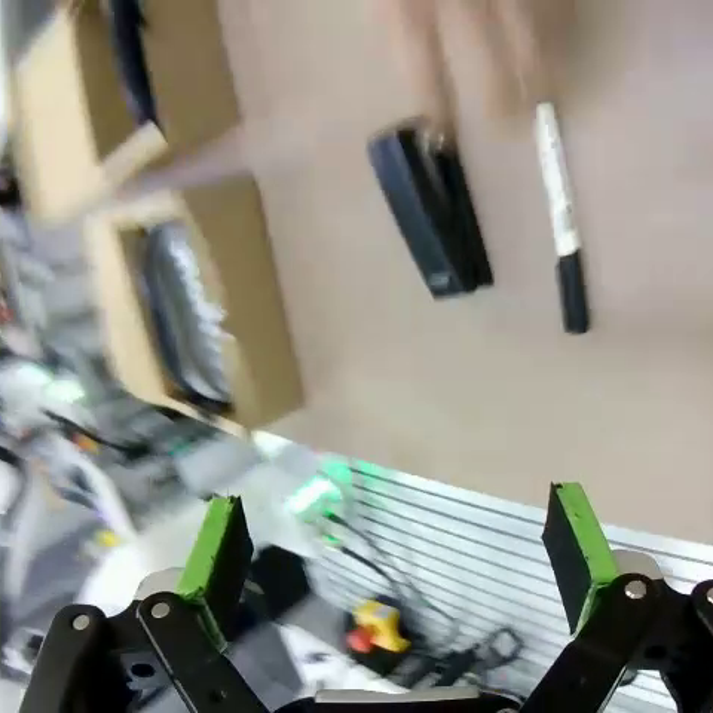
<question>What's the real length of the black stapler at pixel <415, 162>, longest dimension?
[a] 5 centimetres [b] 11 centimetres [c] 54 centimetres [d] 25 centimetres</question>
<answer>[b]</answer>
